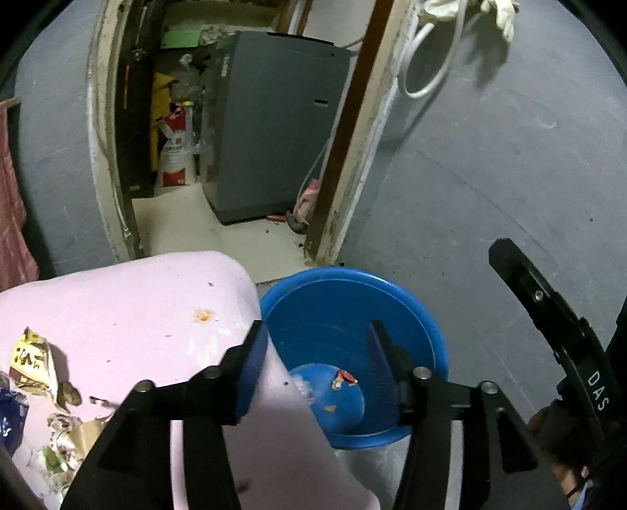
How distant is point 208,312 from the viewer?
171 millimetres

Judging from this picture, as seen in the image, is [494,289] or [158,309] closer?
[158,309]

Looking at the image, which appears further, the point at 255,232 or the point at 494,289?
the point at 255,232

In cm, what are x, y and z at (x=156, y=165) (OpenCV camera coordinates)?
(-93.3, -58.2, 111.2)

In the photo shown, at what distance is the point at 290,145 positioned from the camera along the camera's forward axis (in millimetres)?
932

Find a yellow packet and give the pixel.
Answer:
[31, 359]

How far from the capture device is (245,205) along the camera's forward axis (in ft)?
3.42

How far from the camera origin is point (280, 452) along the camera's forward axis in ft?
0.36

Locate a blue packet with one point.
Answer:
(10,416)

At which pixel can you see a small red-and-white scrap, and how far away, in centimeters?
(344, 379), 49.8 centimeters

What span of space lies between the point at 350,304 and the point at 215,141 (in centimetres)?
86.6

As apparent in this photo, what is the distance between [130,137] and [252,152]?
728 mm

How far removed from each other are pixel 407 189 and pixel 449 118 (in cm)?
27.3

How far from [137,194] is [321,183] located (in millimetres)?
1068

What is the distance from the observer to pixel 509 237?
445 millimetres

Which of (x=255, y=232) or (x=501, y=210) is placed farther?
(x=255, y=232)

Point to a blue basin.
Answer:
(425, 334)

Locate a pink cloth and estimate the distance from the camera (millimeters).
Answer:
(137, 306), 157 millimeters

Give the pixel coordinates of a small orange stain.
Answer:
(203, 315)

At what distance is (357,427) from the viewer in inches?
16.36

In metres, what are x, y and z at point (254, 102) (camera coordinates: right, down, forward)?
(-0.221, -0.593, 0.721)

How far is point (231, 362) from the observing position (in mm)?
86

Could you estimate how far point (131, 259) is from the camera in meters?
0.55
